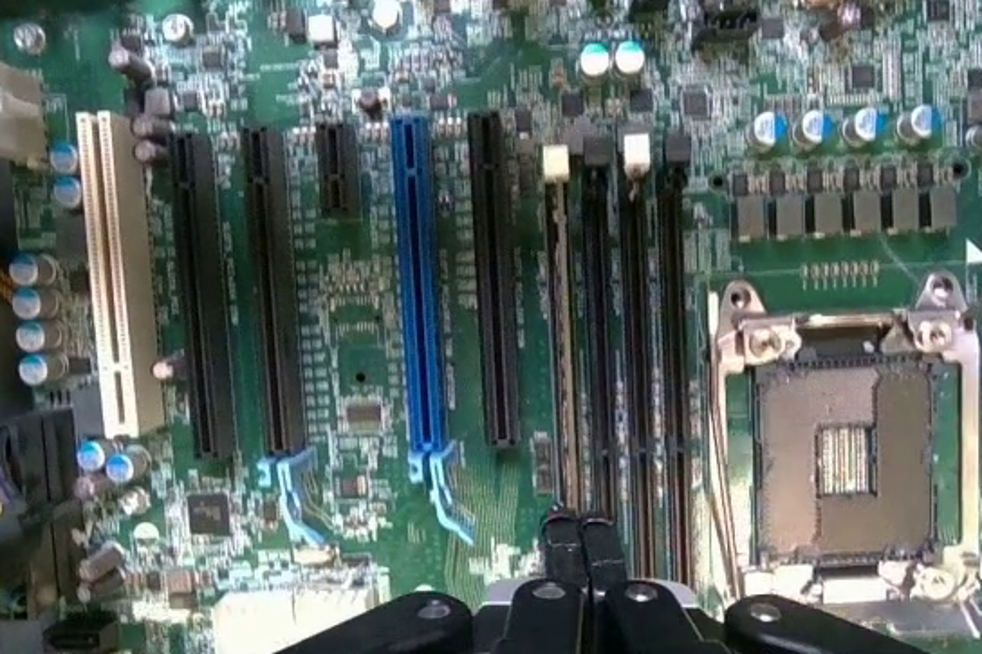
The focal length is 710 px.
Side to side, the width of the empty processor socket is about 4.9 cm.
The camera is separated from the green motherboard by 20.1 cm.
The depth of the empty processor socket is 19.8 cm.
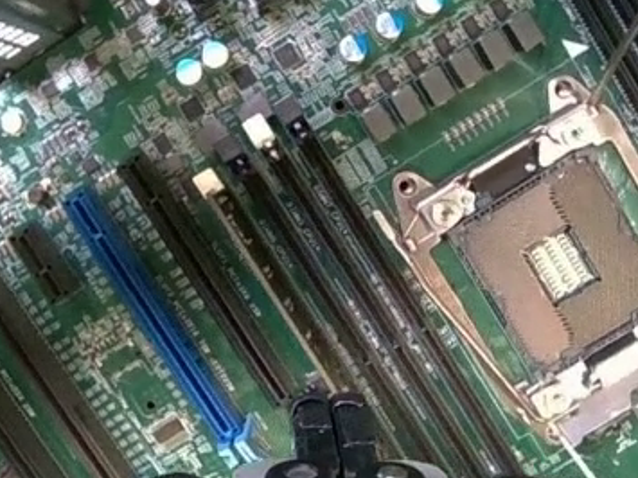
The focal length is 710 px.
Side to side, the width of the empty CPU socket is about 4.9 cm.
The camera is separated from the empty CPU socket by 22.2 cm.
